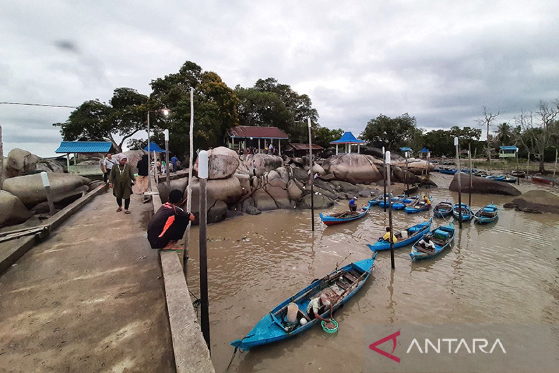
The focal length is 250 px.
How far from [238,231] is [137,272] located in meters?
11.1

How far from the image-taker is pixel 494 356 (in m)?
6.71

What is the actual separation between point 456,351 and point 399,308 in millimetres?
1907

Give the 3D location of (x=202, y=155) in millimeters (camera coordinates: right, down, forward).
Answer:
(-1470, -594, 4758)

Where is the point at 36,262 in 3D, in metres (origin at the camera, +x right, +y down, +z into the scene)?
(-6.02, 1.87, 6.14)

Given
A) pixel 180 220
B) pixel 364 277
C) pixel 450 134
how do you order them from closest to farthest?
1. pixel 180 220
2. pixel 364 277
3. pixel 450 134

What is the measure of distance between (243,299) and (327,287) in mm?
3124

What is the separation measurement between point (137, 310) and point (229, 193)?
1618 cm

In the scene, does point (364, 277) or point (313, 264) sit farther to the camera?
point (313, 264)

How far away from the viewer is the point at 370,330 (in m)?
7.62

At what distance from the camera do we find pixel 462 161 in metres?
60.3

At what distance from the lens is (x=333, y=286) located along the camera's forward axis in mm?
9180

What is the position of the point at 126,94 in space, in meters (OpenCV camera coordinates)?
(-20.20, -12.18, 32.84)

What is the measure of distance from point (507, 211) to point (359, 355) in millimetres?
23633

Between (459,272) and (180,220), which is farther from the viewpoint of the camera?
(459,272)

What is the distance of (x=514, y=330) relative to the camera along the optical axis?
7543 mm

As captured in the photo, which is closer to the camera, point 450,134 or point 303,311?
point 303,311

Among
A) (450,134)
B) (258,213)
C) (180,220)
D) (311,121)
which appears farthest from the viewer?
(450,134)

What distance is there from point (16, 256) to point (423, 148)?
70260 millimetres

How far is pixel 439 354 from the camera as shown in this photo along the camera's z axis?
6801 mm

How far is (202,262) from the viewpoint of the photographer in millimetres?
5191

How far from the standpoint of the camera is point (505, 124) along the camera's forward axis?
2479 inches

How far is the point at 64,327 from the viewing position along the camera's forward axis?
4.01 meters
